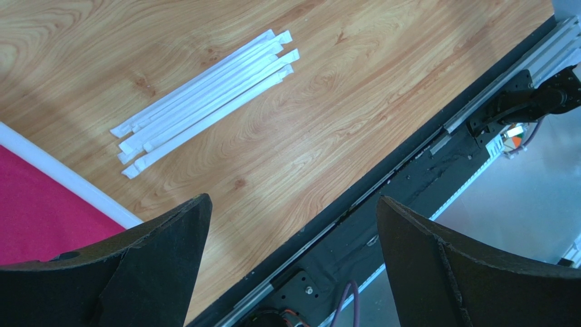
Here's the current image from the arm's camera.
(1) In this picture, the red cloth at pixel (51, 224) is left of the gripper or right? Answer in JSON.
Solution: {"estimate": "left"}
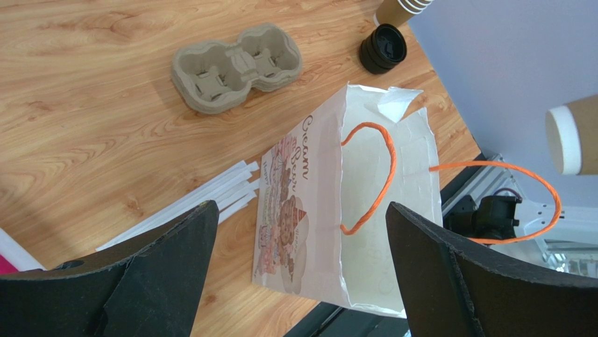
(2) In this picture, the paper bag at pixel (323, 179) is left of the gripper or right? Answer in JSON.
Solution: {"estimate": "right"}
